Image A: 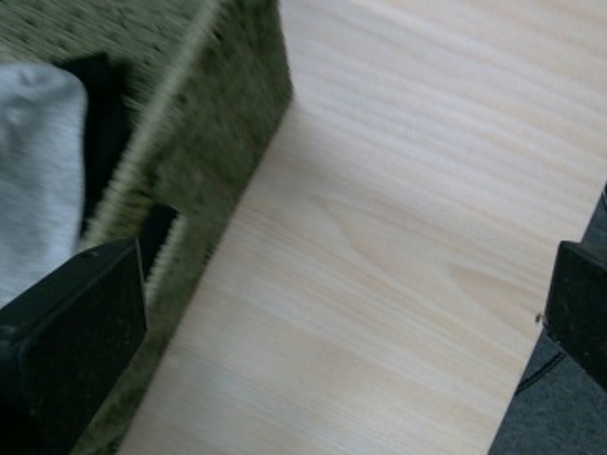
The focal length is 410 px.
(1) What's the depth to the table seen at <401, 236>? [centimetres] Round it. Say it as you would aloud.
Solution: Twenty-three centimetres
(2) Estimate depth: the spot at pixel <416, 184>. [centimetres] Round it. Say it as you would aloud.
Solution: Twenty-three centimetres
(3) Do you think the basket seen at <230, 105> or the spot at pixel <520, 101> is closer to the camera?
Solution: The basket seen at <230, 105>
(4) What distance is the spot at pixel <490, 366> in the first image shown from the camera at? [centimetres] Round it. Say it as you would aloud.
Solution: Twenty-two centimetres
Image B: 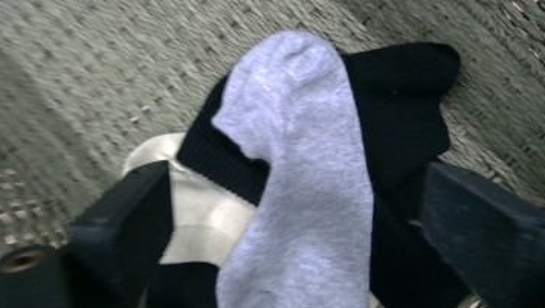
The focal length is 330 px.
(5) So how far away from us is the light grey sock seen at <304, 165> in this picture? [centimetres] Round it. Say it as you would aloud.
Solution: Fourteen centimetres
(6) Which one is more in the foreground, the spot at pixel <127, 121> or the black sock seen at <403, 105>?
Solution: The black sock seen at <403, 105>
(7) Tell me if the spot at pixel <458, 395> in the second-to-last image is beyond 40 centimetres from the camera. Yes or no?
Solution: No
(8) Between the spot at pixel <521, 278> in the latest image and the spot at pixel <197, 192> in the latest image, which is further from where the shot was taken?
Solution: The spot at pixel <197, 192> in the latest image
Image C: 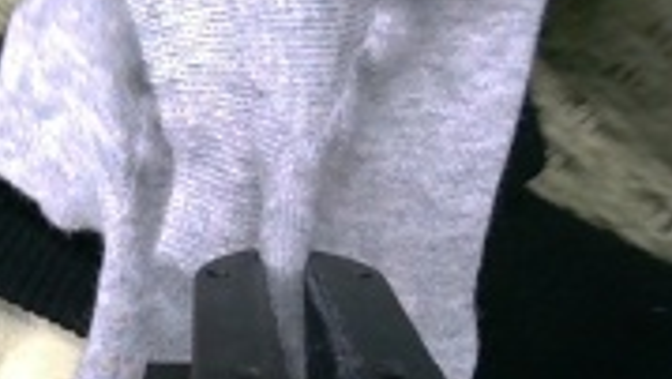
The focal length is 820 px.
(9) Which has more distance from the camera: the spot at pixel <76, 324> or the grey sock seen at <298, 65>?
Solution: The spot at pixel <76, 324>
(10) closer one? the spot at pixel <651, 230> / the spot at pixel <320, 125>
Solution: The spot at pixel <320, 125>
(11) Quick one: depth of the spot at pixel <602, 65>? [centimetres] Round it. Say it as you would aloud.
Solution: Eighteen centimetres
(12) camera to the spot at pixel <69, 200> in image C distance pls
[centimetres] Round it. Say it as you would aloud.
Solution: Fourteen centimetres
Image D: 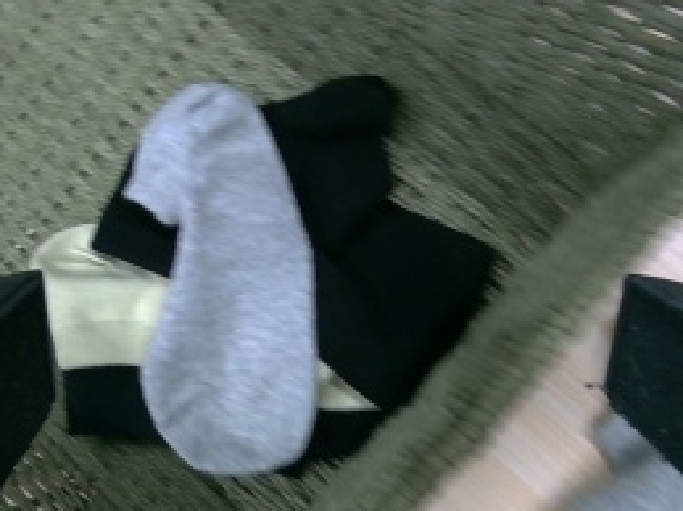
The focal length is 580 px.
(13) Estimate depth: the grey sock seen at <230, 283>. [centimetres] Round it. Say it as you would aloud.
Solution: Twenty-one centimetres
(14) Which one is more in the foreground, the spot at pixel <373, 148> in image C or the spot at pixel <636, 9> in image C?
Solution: The spot at pixel <373, 148> in image C
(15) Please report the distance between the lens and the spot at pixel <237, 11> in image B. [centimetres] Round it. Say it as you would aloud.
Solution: Nineteen centimetres
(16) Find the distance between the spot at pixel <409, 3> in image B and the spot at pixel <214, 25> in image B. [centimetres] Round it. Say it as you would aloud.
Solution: Ten centimetres
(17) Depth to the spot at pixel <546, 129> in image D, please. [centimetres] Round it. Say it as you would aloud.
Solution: Twenty-five centimetres
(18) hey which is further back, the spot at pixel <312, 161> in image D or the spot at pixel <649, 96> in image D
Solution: The spot at pixel <312, 161> in image D
